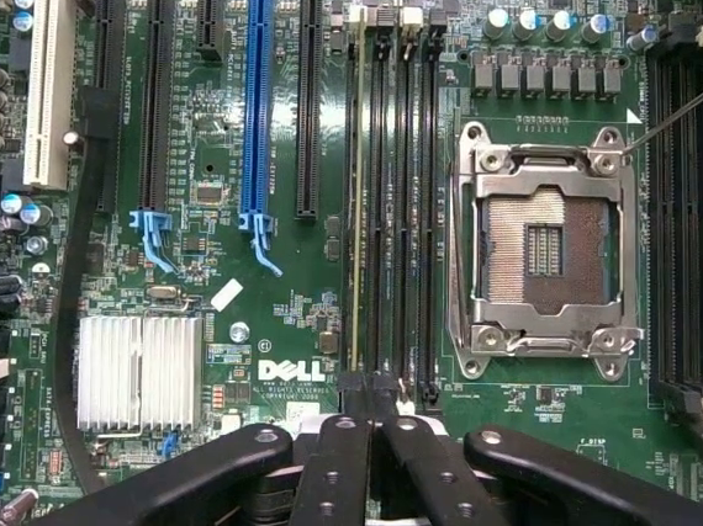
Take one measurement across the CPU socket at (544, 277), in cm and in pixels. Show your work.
Real span ≈ 8.3 cm
Opposite edges: (543, 356), (547, 146)
Span in the image = √((547 - 543)² + (356 - 146)²) = 210 px
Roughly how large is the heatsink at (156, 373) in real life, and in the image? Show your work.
Real span ≈ 4.6 cm
Opposite edges: (78, 373), (201, 373)
Span in the image = 201 - 78 = 123 px
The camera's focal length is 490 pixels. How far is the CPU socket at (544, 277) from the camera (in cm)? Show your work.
Distance from the camera = focal length · real span / span in the image = 490 · 8.3 / 210 = 19.4 cm
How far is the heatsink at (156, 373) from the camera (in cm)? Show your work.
Distance from the camera = focal length · real span / span in the image = 490 · 4.6 / 123 = 18.3 cm
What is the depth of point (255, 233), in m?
0.181
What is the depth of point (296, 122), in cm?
19.8
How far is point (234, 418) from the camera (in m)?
0.190
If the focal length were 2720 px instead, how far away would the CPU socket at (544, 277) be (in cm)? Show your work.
Distance from the camera = focal length · real span / span in the image = 2720 · 8.3 / 210 = 107.5 cm
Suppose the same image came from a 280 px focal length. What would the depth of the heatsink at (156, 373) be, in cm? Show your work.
Distance from the camera = focal length · real span / span in the image = 280 · 4.6 / 123 = 10.5 cm
